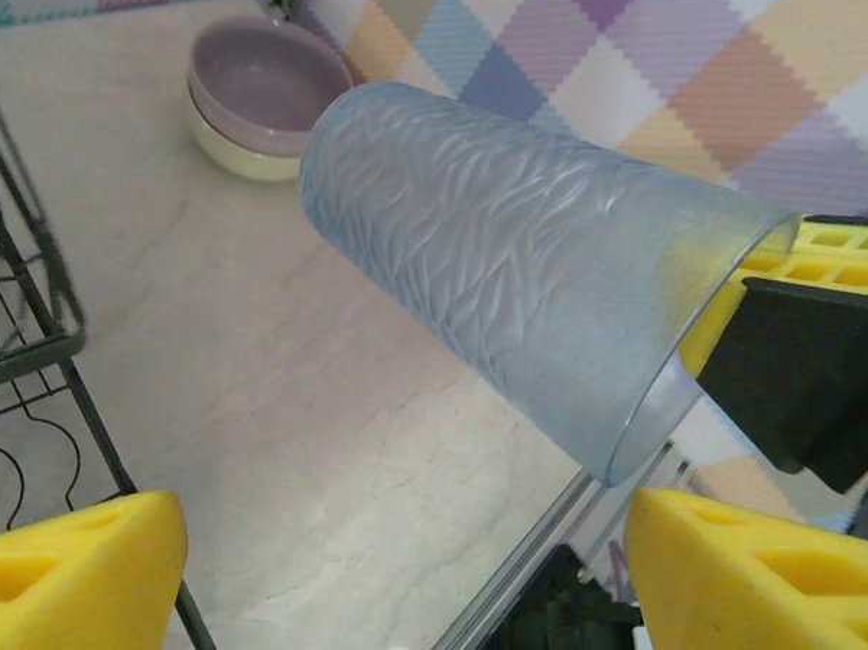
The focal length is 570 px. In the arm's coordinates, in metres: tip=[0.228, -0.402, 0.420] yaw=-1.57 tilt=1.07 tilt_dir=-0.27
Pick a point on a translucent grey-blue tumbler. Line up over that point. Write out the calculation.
Translucent grey-blue tumbler: at (558, 259)
Spot straight below the gripper: (160, 620)
Gap right in the image ≈ 0.041 m
Gap up in the image ≈ 0.063 m
Image right, in the arm's axes = (cos(yaw), sin(yaw)) = (cos(-1.57), sin(-1.57)) = (0.001, -1.000)
Image up, in the arm's axes = (-sin(yaw), cos(yaw)) = (1.000, 0.001)
Move = gap right · image right + gap up · image up = 0.041 · (0.001, -1.000) + 0.063 · (1.000, 0.001) = (0.063, -0.041) m
Goal = tip + move = (0.228, -0.402) + (0.063, -0.041) = (0.291, -0.443) m
Length of the move = √(0.063² + (-0.041)²) = 0.075 m
Lined up before moving (within 0.02 m)? 0.075 ≥ 0.02, so no
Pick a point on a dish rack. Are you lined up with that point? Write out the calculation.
Dish rack: at (31, 454)
Spot straight below the gripper: (160, 620)
Gap right in the image ≈ -0.111 m
Gap up in the image ≈ 0.104 m
Image right, in the arm's axes = (cos(yaw), sin(yaw)) = (cos(-1.57), sin(-1.57)) = (0.001, -1.000)
Image up, in the arm's axes = (-sin(yaw), cos(yaw)) = (1.000, 0.001)
Move = gap right · image right + gap up · image up = -0.111 · (0.001, -1.000) + 0.104 · (1.000, 0.001) = (0.104, 0.111) m
Goal = tip + move = (0.228, -0.402) + (0.104, 0.111) = (0.332, -0.291) m
Length of the move = √(0.104² + 0.111²) = 0.152 m
Lined up (within 0.02 m)? 0.152 ≥ 0.02, so no
